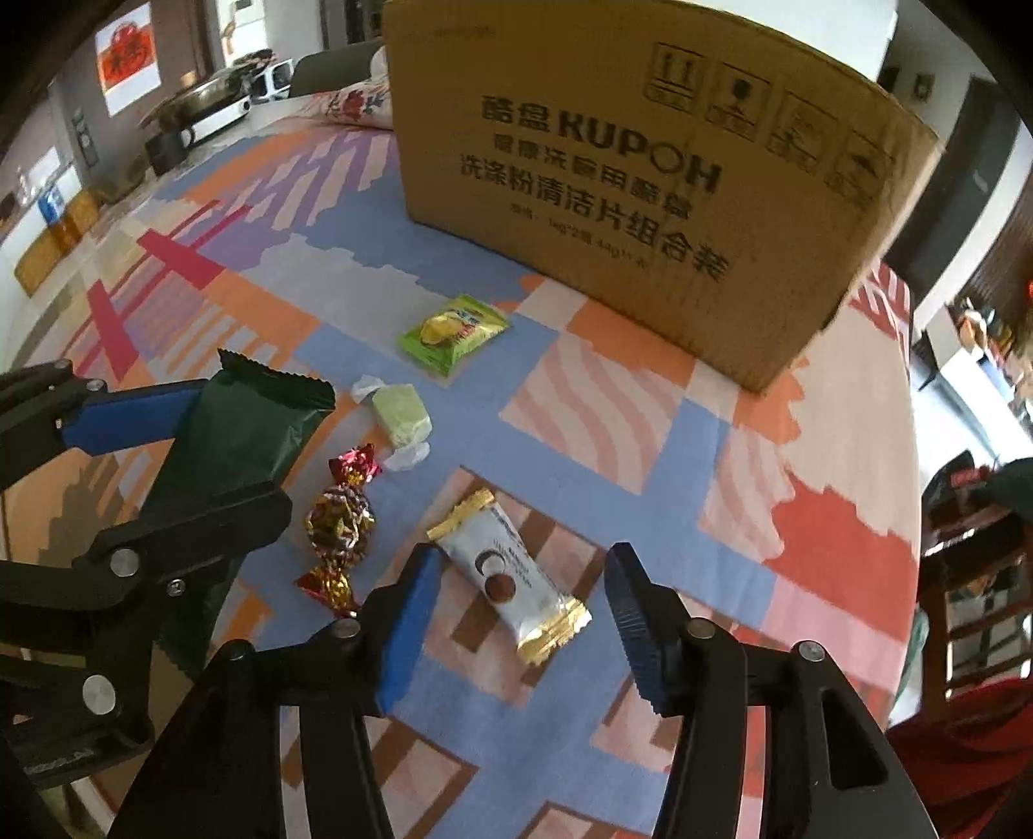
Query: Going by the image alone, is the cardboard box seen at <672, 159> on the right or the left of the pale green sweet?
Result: Right
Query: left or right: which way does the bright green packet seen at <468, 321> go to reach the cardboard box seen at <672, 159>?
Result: Right
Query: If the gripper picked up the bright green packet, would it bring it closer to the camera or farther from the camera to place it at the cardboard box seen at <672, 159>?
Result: Closer
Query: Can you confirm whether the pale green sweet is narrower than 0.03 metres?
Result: Yep
